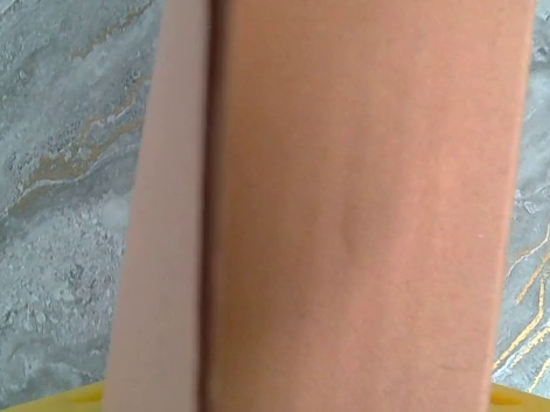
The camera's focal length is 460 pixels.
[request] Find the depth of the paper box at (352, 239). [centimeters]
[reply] Maybe 5.1cm.
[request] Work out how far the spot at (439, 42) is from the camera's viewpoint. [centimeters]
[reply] I'd estimate 5.2cm.
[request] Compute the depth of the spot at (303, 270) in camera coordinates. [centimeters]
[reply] I'd say 5.1cm.
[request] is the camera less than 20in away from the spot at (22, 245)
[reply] yes
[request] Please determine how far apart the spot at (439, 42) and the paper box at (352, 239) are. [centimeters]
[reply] That's roughly 2.4cm.
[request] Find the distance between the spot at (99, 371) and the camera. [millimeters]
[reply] Its depth is about 165mm.
